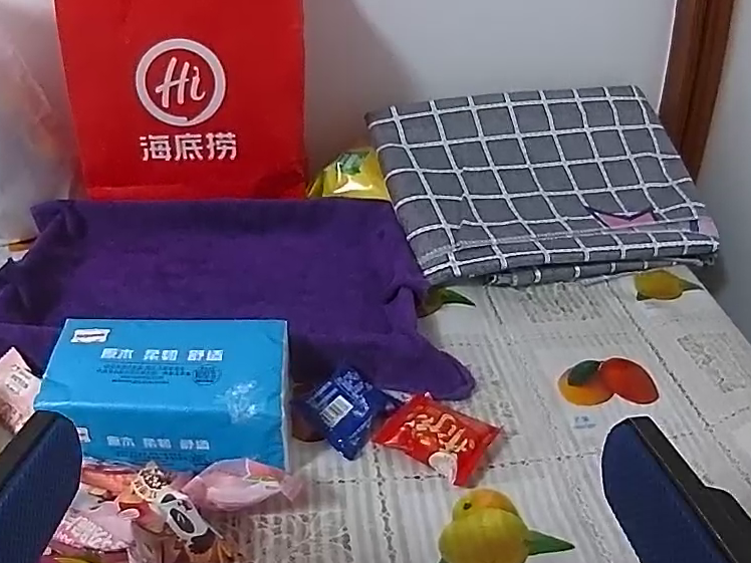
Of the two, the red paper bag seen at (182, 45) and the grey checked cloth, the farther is the grey checked cloth.
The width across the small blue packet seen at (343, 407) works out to 1.8 inches.
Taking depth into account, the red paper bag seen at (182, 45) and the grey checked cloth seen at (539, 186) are 14.8 inches apart.
